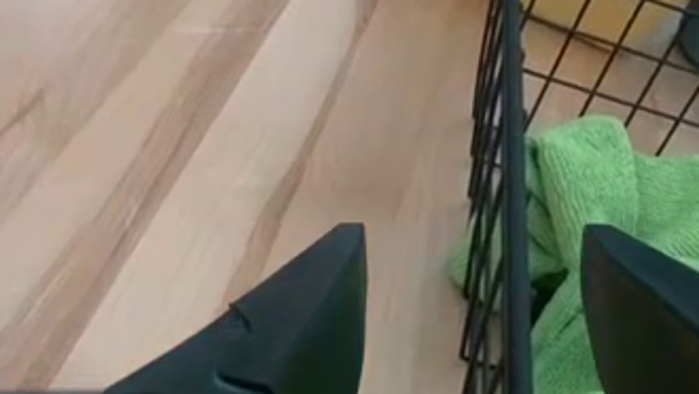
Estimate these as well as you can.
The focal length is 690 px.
Question: Distance from camera: which is greater, the spot at <441, 162> or the spot at <558, 339>?
Answer: spot at <441, 162>

Question: how far away is the spot at <253, 136> from the camera in this shot
Give it in meters. Leave out the unit.
Answer: 0.32

Question: Along the viewing direction, how far away is the spot at <327, 168>? Give it in meters. Leave out the unit.
Answer: 0.31

Question: Could you estimate how far the spot at <123, 195> is from the camera? Give it in meters. Leave out the unit.
Answer: 0.28

Question: From the camera, how far is the spot at <649, 261>? Give it in meters. Leave out the unit.
Answer: 0.09

Question: How far from the camera would you say the spot at <68, 92> is? Give it in meters. Leave out the unit.
Answer: 0.31

